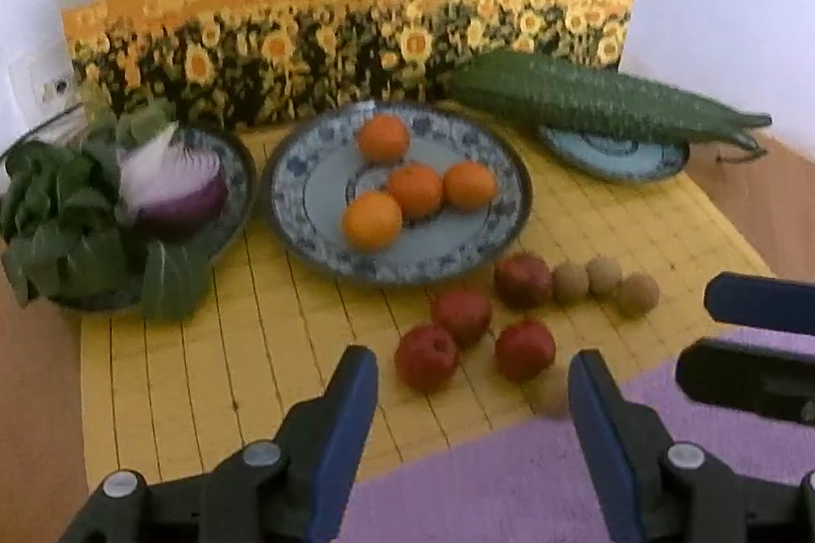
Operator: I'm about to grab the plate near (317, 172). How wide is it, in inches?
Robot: 6.9 in
